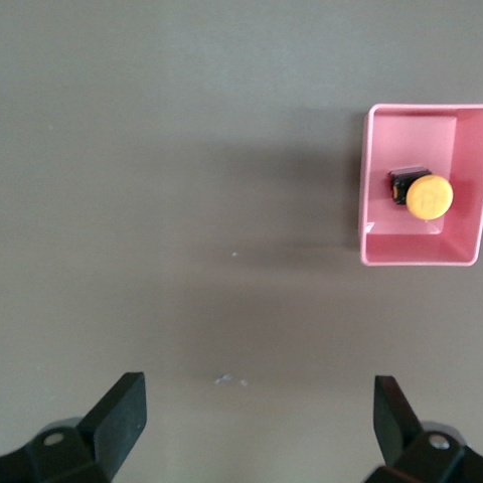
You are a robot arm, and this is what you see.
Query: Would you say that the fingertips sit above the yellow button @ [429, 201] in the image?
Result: no
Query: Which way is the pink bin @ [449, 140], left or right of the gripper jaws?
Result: right
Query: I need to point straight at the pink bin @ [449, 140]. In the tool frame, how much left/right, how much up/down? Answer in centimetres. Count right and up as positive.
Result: 17.5, 13.6
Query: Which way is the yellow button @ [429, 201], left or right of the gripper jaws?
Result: right
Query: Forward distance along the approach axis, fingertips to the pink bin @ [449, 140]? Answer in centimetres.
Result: 24.5
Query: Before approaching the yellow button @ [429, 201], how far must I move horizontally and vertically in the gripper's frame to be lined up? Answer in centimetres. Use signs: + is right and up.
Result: 13.2, 7.5
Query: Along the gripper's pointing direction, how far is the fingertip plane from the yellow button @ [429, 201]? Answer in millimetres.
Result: 178
